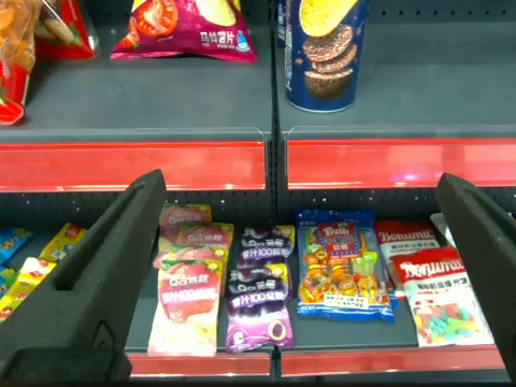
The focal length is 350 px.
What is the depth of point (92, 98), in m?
0.334
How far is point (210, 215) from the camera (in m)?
0.740
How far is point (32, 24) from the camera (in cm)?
35.1
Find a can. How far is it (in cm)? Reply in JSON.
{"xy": [326, 22], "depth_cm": 25.9}
